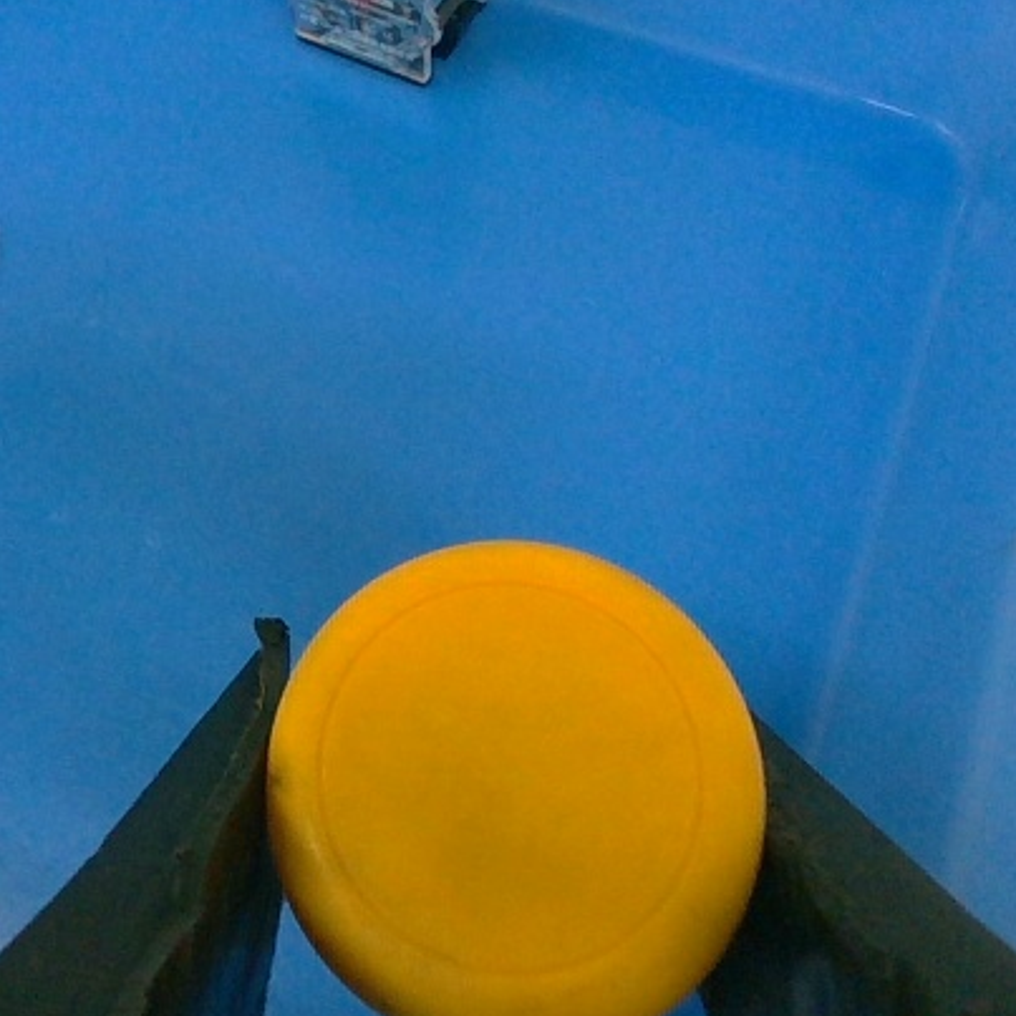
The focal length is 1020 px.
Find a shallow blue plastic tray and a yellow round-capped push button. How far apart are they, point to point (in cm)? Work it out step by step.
Shallow blue plastic tray: pixel (71, 321), depth ≈ 18.5 cm
Yellow round-capped push button: pixel (520, 770), depth ≈ 7.6 cm
Gap in the image plane ≈ 8.2 cm
Depth gap = 18.5 − 7.6 = 10.9 cm
Straight-line distance = √(gap in the image plane² + depth gap²) = √(8.2² + 10.9²) = 13.6 cm
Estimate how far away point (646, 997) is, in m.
0.070
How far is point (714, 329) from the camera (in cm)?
17.6
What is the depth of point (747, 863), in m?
0.073
